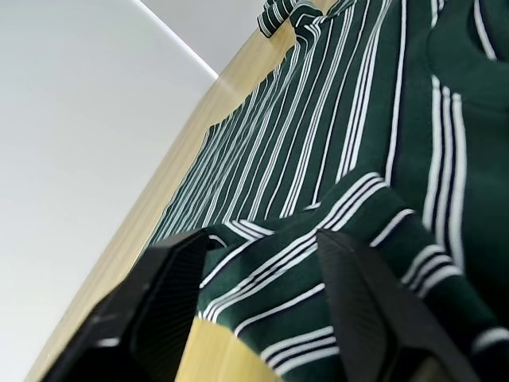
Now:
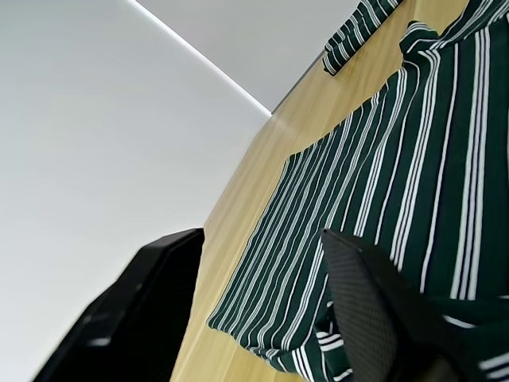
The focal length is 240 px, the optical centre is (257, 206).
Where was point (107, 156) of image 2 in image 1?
[10, 108]
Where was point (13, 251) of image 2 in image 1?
out of view
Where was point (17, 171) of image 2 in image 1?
out of view
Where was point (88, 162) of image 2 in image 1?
out of view
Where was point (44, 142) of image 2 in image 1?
out of view
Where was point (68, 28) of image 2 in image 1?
out of view
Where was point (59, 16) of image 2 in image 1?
out of view
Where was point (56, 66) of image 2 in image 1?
out of view
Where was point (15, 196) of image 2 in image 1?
out of view
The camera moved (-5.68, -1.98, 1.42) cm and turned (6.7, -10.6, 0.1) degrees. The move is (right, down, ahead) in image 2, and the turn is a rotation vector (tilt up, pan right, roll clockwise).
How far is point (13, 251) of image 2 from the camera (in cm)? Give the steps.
In image 1: out of view, so can't triangulate
Depth ~ 51.3 cm
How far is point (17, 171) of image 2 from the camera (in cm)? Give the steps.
In image 1: out of view, so can't triangulate
Depth ~ 55.2 cm
